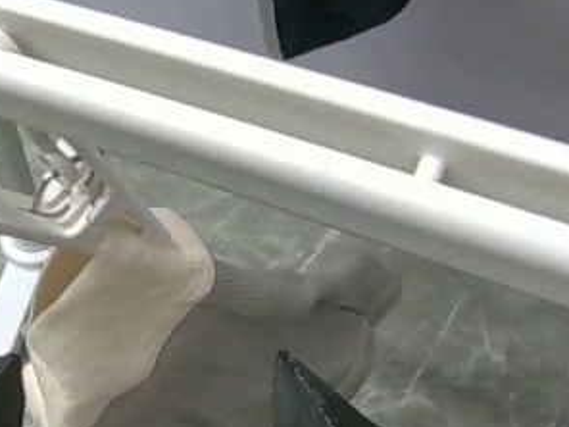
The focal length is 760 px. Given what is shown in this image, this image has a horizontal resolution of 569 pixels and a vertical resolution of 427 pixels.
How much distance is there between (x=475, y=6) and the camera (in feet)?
1.745

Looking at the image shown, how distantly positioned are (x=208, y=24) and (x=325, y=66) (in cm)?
10.0

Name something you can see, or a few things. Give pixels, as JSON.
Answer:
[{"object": "clip", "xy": [50, 199]}, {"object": "underwear", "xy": [204, 401]}]

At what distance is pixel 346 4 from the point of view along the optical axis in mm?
454

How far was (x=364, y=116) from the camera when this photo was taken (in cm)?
11.5

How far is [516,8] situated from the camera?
524 mm

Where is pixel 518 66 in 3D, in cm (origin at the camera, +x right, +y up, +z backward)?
(15.7, 9.9, -55.7)

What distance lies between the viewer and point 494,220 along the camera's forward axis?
0.107 m

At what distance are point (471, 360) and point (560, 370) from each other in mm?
62

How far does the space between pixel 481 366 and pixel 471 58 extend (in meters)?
0.219

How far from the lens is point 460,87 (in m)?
0.586

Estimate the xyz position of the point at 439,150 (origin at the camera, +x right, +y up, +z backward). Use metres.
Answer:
(0.022, 0.009, -0.113)

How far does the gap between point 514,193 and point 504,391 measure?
0.480m

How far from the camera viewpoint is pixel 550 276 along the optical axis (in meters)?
0.105

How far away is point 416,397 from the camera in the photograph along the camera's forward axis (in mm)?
549
